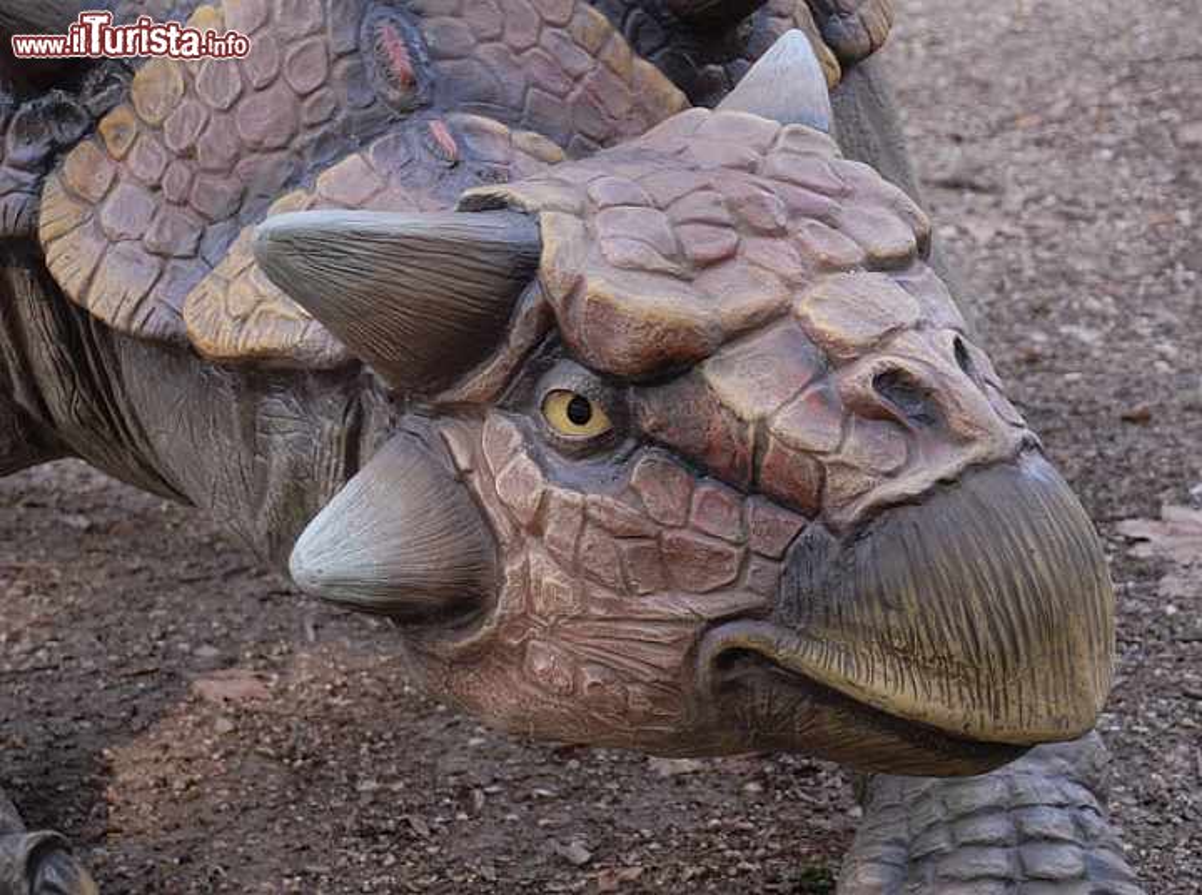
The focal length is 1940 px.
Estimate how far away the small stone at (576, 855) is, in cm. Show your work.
Edge pixels: (557, 854), (592, 854)
Physical size: about 5.6 cm
Size in the image = 592 - 557 = 35 px
Distance from the camera = focal length * physical size / size in the image = 1940 * 5.6 / 35 = 310.4 cm
